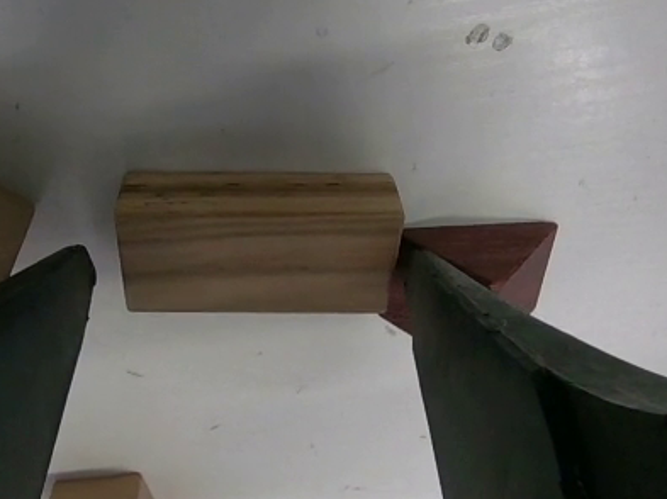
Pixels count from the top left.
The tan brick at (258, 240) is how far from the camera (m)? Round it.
0.14 meters.
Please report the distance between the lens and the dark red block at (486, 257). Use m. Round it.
0.15 meters.
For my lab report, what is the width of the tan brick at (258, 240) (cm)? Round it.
3 centimeters.
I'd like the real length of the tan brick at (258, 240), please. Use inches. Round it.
2 inches.
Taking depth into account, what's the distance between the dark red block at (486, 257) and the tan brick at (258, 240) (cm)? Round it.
5 centimeters.
